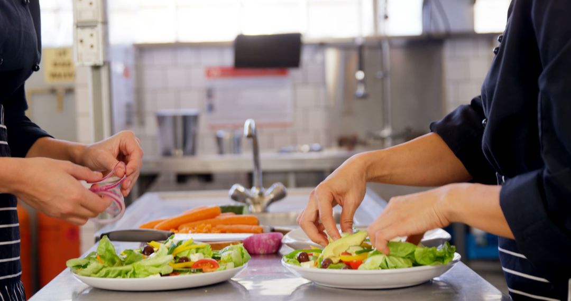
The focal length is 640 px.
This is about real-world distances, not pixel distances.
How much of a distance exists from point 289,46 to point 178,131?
6.95ft

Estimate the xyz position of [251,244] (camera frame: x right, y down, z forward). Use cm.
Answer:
(-8, 22, 152)

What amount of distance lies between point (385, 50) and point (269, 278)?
13.7 feet

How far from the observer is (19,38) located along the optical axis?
4.69 feet

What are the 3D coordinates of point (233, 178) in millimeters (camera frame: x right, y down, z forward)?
(-447, 243, 5527)

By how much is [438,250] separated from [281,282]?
30 cm

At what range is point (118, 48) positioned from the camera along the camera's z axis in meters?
4.69

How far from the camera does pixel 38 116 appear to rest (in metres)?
5.21

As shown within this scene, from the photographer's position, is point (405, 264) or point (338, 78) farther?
point (338, 78)

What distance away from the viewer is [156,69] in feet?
19.0

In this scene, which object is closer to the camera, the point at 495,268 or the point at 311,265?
the point at 311,265

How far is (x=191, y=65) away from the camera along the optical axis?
19.0 ft

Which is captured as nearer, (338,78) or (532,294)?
(532,294)

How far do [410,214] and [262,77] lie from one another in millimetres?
4808

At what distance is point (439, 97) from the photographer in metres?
5.26

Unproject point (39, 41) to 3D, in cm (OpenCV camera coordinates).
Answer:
(-62, -27, 162)

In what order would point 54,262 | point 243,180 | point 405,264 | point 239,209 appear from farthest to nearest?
point 243,180, point 54,262, point 239,209, point 405,264

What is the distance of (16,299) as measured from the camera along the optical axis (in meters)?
1.40

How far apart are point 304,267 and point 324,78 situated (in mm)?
4661

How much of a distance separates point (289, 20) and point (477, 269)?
2728 mm

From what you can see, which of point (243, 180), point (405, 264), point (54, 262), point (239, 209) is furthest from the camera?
point (243, 180)

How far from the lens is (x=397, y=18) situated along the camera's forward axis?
5508mm

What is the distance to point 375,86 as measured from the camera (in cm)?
531
